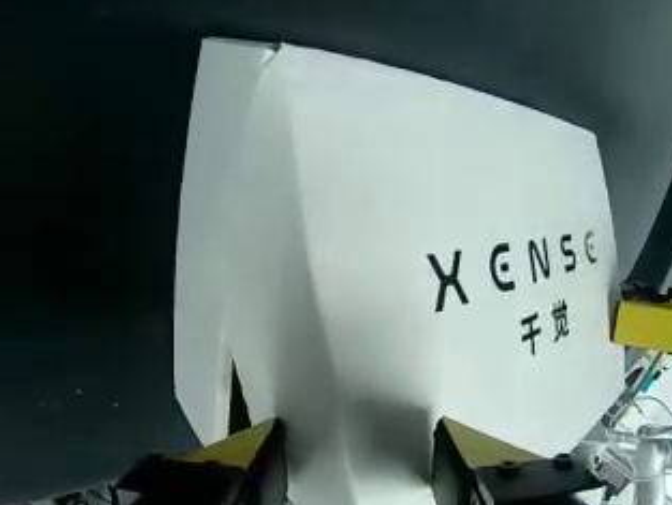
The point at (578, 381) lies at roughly 17cm from the camera.
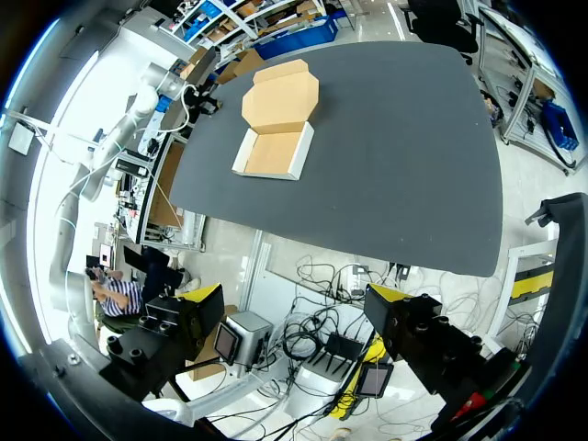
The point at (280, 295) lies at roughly 115cm from the camera.
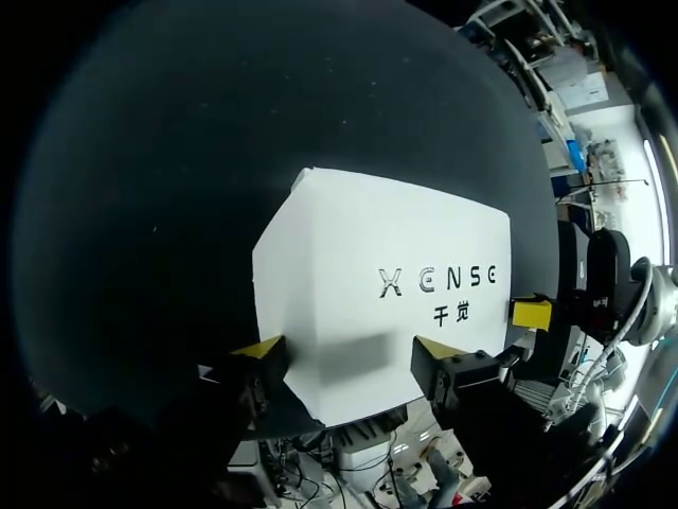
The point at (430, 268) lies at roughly 13cm from the camera.
